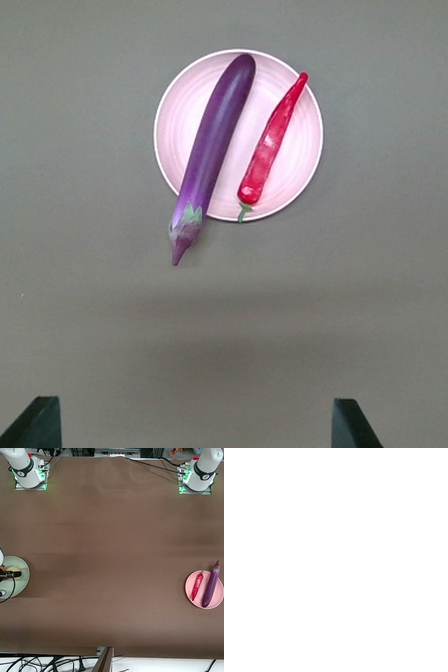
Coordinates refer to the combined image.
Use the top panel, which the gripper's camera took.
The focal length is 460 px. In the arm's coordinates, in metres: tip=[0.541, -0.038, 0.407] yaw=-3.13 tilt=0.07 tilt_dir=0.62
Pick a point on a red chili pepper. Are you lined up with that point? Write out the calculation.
Red chili pepper: pixel (271, 141)
Going straight down, the gripper lands at: (237, 243)
Error right in the picture ≈ 0.041 m
Error up in the picture ≈ 0.120 m
Picture right, in the arm's axes = (cos(yaw), sin(yaw)) = (cos(-3.13), sin(-3.13)) = (-1.000, -0.012)
Picture up, in the arm's axes = (-sin(yaw), cos(yaw)) = (0.012, -1.000)
Move = error right · picture right + error up · picture up = 0.041 · (-1.000, -0.012) + 0.120 · (0.012, -1.000) = (-0.040, -0.120) m
Goal = tip + move = (0.541, -0.038) + (-0.040, -0.120) = (0.501, -0.158) m
Length of the move = √((-0.040)² + (-0.120)²) = 0.126 m
Lined up (within 0.02 m)? 0.126 ≥ 0.02, so no
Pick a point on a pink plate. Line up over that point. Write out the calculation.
Pink plate: pixel (301, 176)
Going straight down, the gripper lands at: (237, 243)
Error right in the picture ≈ 0.076 m
Error up in the picture ≈ 0.079 m
Picture right, in the arm's axes = (cos(yaw), sin(yaw)) = (cos(-3.13), sin(-3.13)) = (-1.000, -0.012)
Picture up, in the arm's axes = (-sin(yaw), cos(yaw)) = (0.012, -1.000)
Move = error right · picture right + error up · picture up = 0.076 · (-1.000, -0.012) + 0.079 · (0.012, -1.000) = (-0.075, -0.080) m
Goal = tip + move = (0.541, -0.038) + (-0.075, -0.080) = (0.466, -0.118) m
Length of the move = √((-0.075)² + (-0.080)²) = 0.110 m
Lined up already (within 0.02 m)? 0.110 ≥ 0.02, so no
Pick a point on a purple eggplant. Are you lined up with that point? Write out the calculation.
Purple eggplant: pixel (213, 153)
Going straight down, the gripper lands at: (237, 243)
Error right in the picture ≈ -0.024 m
Error up in the picture ≈ 0.106 m
Picture right, in the arm's axes = (cos(yaw), sin(yaw)) = (cos(-3.13), sin(-3.13)) = (-1.000, -0.012)
Picture up, in the arm's axes = (-sin(yaw), cos(yaw)) = (0.012, -1.000)
Move = error right · picture right + error up · picture up = -0.024 · (-1.000, -0.012) + 0.106 · (0.012, -1.000) = (0.025, -0.106) m
Goal = tip + move = (0.541, -0.038) + (0.025, -0.106) = (0.566, -0.144) m
Length of the move = √(0.025² + (-0.106)²) = 0.109 m
Lined up (within 0.02 m)? 0.109 ≥ 0.02, so no
